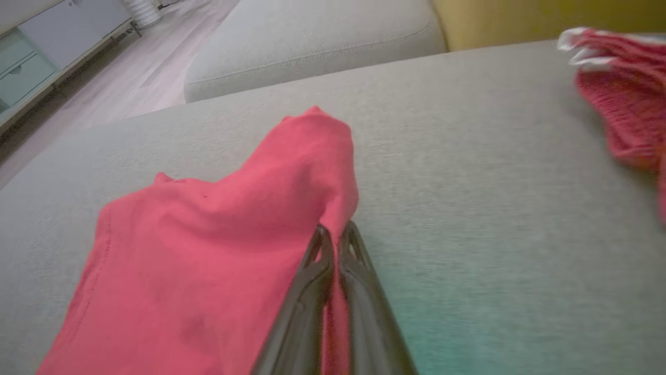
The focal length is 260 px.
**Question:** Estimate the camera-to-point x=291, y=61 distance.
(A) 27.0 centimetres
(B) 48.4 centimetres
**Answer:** B

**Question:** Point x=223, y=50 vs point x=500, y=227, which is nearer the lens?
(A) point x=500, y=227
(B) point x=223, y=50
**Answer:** A

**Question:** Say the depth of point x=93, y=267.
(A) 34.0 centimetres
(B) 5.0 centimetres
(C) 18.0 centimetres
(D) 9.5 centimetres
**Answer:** C

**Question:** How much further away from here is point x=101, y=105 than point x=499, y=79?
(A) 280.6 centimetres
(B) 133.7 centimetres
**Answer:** B

